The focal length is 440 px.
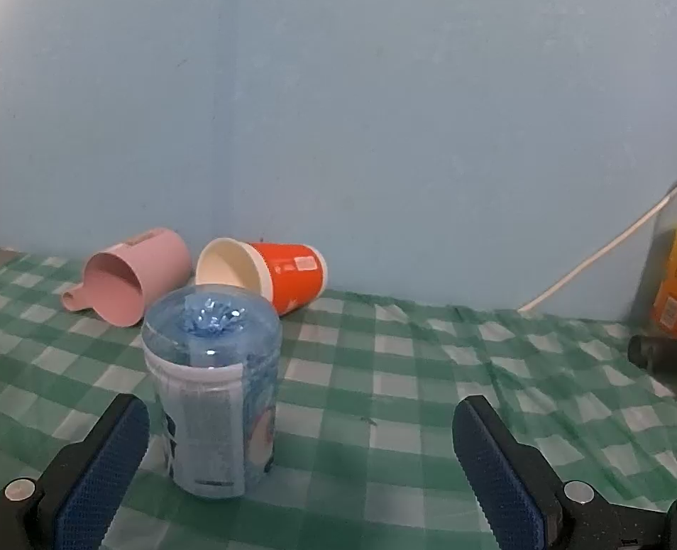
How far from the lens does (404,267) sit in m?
0.50

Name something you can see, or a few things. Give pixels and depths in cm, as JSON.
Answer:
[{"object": "blue wall", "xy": [390, 75], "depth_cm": 43.7}]

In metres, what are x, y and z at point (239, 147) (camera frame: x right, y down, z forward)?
(-0.105, -0.138, 0.446)

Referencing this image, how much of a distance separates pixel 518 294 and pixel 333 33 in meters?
0.38

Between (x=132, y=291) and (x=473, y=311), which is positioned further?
(x=473, y=311)

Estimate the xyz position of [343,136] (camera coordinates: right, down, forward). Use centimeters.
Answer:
(0.7, -14.9, 45.2)

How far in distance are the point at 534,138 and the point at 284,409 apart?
416 millimetres

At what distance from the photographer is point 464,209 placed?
0.48 meters

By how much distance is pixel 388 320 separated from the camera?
1.533 feet

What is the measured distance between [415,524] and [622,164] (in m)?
0.52

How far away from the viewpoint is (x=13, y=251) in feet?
1.47

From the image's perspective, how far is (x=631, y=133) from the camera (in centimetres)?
47.2

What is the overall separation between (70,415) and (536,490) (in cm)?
26.5

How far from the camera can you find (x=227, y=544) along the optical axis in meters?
0.17

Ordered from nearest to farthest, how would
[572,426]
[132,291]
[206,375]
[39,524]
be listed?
1. [39,524]
2. [206,375]
3. [572,426]
4. [132,291]

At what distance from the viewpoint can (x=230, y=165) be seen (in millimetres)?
450

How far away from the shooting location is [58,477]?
0.07 metres

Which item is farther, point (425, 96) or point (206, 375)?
point (425, 96)
